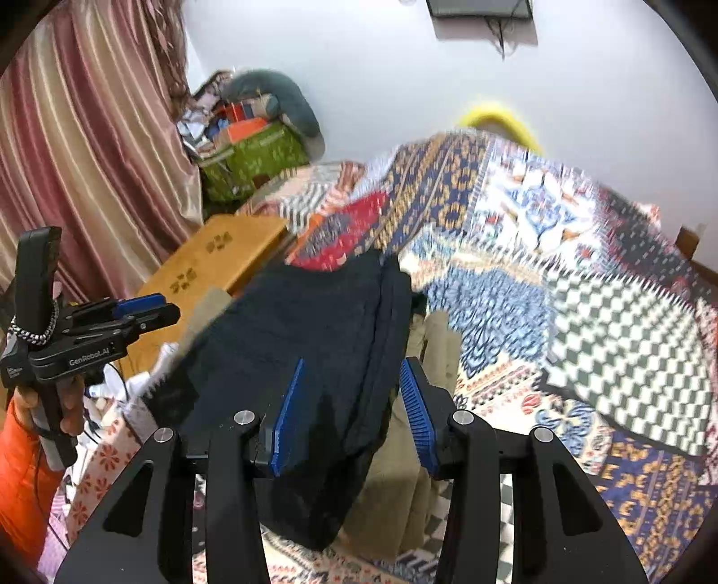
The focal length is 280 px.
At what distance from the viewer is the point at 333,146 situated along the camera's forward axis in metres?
1.421

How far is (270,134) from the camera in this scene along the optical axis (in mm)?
1234

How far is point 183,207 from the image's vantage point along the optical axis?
133.3cm

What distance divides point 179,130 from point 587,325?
191.5 cm

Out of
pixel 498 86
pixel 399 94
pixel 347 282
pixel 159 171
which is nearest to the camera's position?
pixel 347 282

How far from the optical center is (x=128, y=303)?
0.165m

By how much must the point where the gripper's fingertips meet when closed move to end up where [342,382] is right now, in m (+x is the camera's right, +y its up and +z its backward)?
(-0.007, -0.017, -0.040)

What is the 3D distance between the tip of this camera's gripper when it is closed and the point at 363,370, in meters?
0.045

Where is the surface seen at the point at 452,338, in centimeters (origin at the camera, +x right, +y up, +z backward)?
(8.2, -3.4, -21.6)

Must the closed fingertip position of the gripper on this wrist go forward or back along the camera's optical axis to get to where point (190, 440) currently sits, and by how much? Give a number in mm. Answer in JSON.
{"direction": "back", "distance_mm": 63}

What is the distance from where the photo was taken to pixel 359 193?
0.502 meters

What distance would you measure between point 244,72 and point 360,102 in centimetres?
76.8

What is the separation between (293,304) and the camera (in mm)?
254

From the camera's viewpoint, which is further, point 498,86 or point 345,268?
point 498,86

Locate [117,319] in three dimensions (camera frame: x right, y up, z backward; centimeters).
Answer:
(-16.4, -1.5, -14.2)

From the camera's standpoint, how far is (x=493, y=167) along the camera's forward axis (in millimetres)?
378

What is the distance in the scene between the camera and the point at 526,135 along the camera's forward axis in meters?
0.882

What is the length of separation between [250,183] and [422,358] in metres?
1.360

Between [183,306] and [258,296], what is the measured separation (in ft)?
1.139

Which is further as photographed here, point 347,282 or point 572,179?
point 572,179

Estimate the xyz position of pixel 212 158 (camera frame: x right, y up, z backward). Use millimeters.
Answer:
(-744, 744, -1217)

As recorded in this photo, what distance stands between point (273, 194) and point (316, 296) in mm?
694

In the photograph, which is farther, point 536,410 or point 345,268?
point 345,268

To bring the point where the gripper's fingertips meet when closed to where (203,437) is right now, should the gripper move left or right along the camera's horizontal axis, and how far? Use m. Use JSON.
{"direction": "left", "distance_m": 0.046}

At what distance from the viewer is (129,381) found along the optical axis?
0.364 metres

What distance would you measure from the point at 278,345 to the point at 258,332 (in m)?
0.032

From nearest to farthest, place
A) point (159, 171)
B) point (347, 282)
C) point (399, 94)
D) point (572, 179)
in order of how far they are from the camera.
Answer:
point (347, 282) → point (572, 179) → point (399, 94) → point (159, 171)
